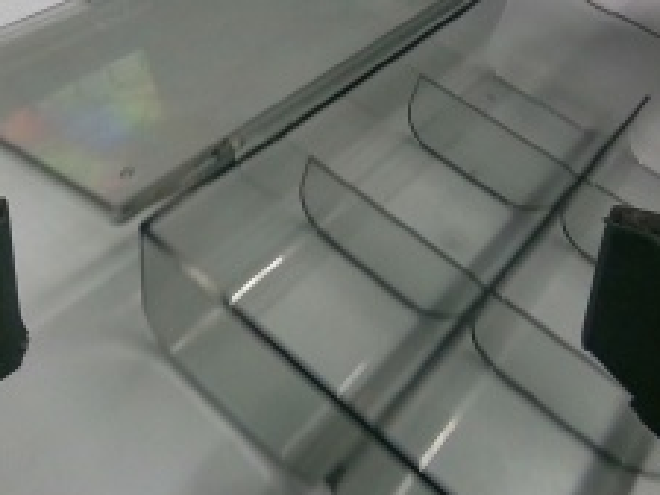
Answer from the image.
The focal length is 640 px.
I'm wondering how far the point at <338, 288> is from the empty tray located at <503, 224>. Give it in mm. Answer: 64 millimeters
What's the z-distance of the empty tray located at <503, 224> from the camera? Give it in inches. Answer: 8.5 inches
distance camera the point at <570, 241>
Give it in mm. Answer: 218 millimeters
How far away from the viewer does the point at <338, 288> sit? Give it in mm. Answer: 186 millimeters
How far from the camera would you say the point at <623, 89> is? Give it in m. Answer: 0.240 meters
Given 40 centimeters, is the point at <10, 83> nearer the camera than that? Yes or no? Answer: yes
